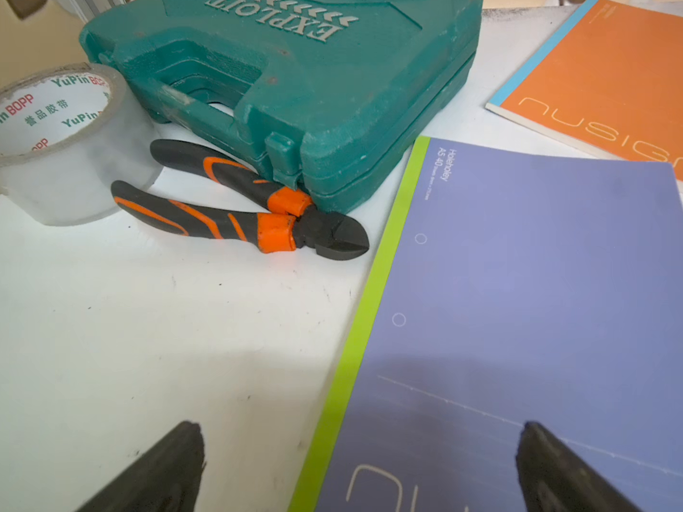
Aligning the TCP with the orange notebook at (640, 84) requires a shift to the right.
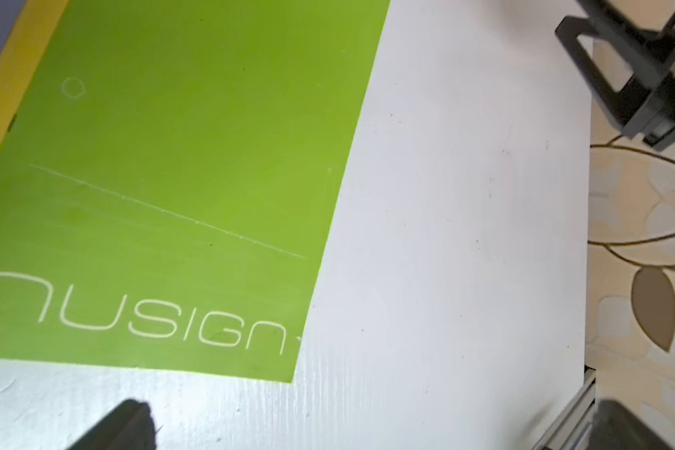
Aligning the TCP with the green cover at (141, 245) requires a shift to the left.
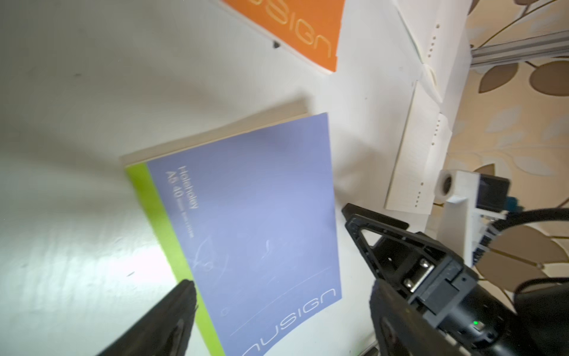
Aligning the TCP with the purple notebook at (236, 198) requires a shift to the left.
